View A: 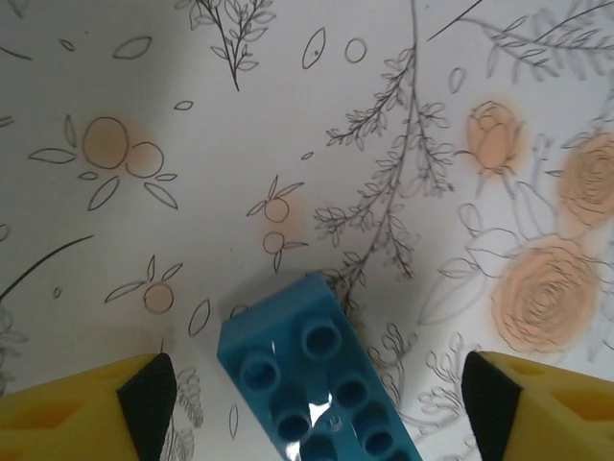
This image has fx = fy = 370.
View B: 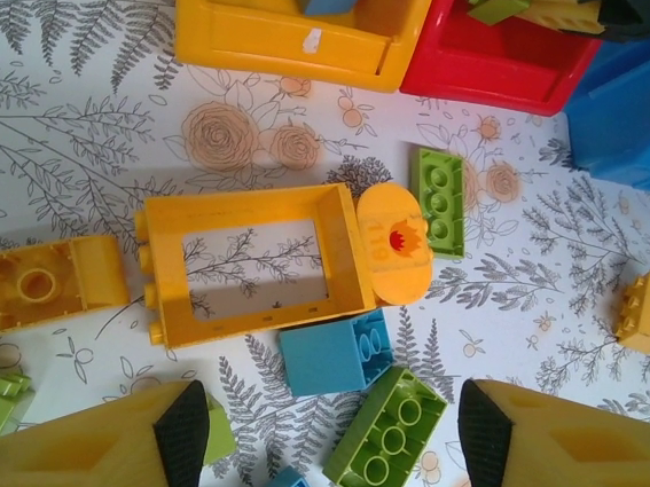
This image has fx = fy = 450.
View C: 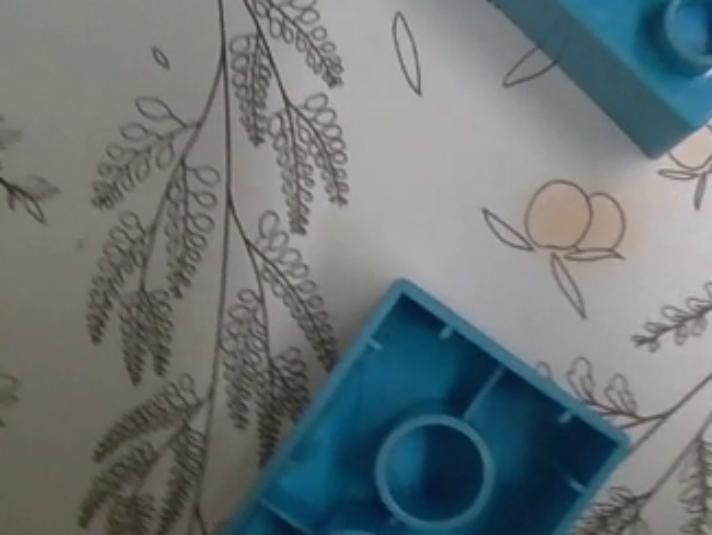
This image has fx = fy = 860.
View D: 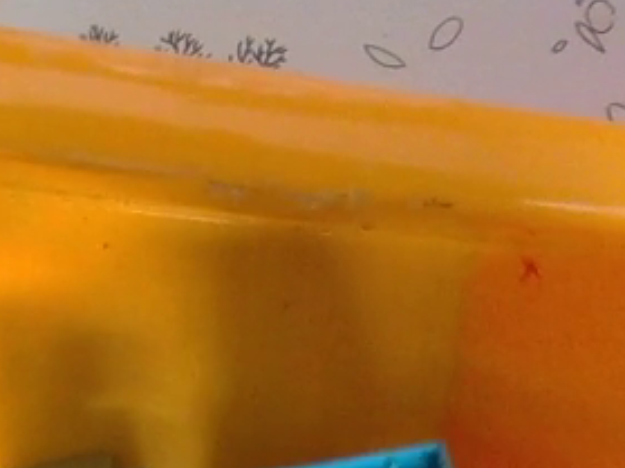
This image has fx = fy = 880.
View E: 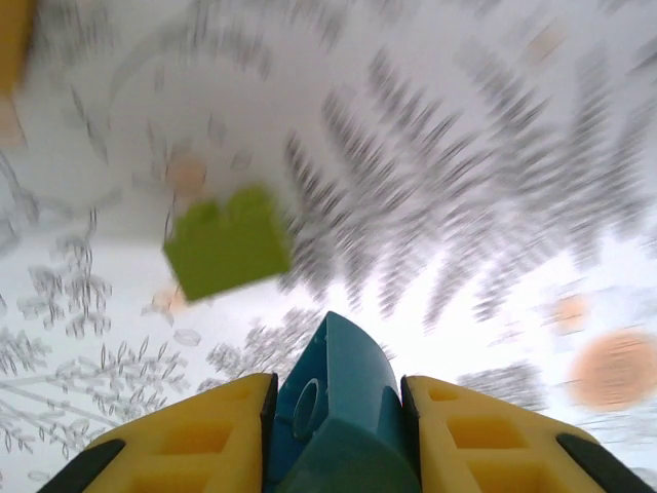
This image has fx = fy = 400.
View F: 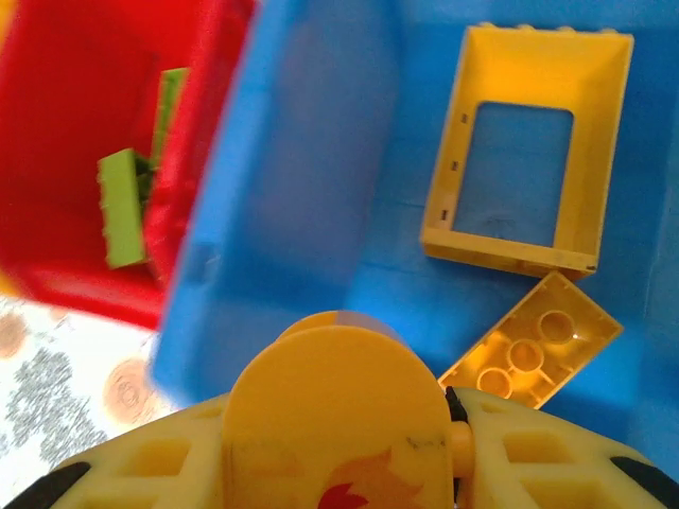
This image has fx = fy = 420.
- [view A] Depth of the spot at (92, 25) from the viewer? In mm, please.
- approximately 89 mm
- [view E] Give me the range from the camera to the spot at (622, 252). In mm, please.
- approximately 155 mm
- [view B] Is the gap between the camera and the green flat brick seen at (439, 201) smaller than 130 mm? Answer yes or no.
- no
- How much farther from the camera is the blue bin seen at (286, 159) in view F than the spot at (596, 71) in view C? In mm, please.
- 21 mm
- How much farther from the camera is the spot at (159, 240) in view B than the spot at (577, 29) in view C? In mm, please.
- 108 mm
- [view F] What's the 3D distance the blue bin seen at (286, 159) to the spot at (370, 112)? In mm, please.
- approximately 75 mm
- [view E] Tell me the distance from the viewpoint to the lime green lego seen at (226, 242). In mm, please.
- approximately 108 mm
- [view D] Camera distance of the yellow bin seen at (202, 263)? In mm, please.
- approximately 148 mm
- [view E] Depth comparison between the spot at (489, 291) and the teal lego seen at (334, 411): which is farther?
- the spot at (489, 291)
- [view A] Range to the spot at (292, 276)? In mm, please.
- approximately 107 mm
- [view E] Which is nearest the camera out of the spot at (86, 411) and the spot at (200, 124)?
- the spot at (200, 124)
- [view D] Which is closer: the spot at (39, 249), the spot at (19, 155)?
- the spot at (19, 155)
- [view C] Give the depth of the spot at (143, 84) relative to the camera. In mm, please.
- approximately 122 mm
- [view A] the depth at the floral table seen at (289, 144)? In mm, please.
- approximately 101 mm
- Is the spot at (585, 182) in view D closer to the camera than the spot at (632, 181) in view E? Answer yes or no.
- yes
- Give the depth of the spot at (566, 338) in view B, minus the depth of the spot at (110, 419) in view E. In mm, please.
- 141 mm
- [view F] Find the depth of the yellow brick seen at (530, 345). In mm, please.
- approximately 159 mm
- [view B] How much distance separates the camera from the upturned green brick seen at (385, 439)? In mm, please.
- approximately 223 mm
